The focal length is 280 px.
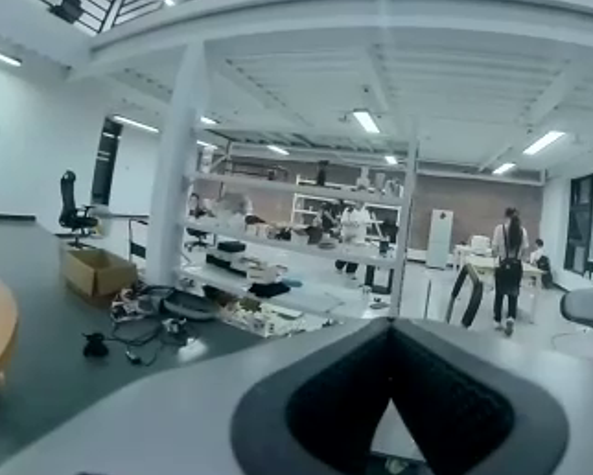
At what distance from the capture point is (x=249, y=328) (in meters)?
2.416

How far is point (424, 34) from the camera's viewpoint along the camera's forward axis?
1445 mm

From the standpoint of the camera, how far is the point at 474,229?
18.226 feet

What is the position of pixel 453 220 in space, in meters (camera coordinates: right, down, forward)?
(3.612, -0.310, 5.774)

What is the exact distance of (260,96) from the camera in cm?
385.8

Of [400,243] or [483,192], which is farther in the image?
[483,192]

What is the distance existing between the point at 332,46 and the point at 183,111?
150.5 centimetres

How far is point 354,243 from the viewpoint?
2.136m

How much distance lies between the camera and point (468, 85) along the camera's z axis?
2.328 metres

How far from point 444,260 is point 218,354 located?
576.7 cm

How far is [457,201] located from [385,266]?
512.4 cm

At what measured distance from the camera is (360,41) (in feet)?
5.787

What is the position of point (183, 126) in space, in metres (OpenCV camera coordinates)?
(-1.041, -0.933, 2.387)

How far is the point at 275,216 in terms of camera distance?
8.053 meters

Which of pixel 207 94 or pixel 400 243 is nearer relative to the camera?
pixel 400 243

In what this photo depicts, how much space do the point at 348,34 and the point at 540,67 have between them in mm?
1844

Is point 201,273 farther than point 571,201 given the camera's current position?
No

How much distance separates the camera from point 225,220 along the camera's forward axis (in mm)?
2392

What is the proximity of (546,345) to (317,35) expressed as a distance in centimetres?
389.8

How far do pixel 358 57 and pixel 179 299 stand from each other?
279.4cm

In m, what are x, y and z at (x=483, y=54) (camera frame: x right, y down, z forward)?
(1.580, -1.613, 1.722)

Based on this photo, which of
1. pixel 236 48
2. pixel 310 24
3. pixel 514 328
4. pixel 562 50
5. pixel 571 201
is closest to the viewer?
pixel 562 50

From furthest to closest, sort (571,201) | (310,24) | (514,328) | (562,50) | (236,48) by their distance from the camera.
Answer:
(571,201) → (514,328) → (236,48) → (310,24) → (562,50)
